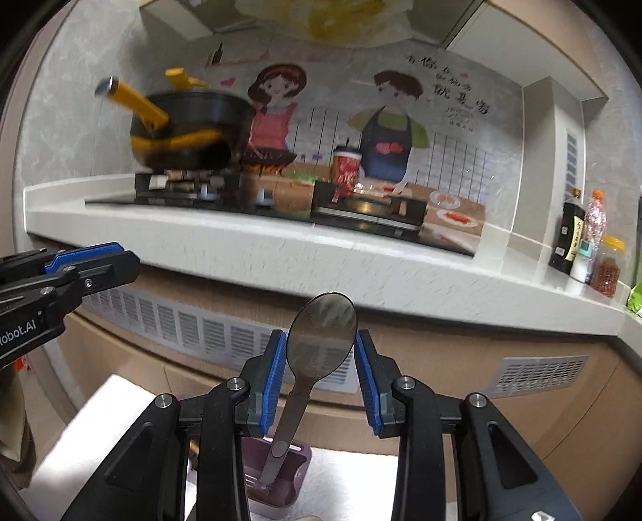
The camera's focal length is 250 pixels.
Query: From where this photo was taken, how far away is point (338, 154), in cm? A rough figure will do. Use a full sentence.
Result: Point (338, 154) appears at a camera distance of 64 centimeters.
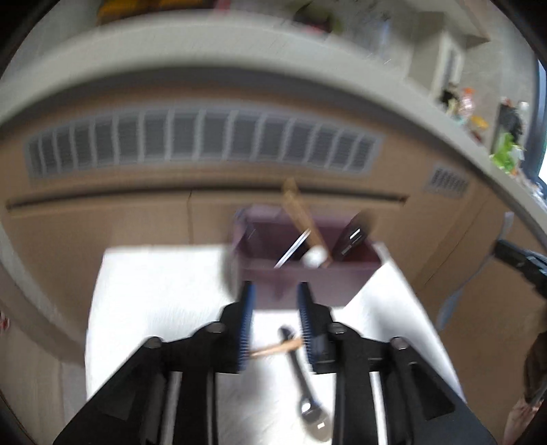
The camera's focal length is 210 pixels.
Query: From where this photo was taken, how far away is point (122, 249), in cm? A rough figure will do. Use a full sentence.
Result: Point (122, 249) appears at a camera distance of 29 centimeters.
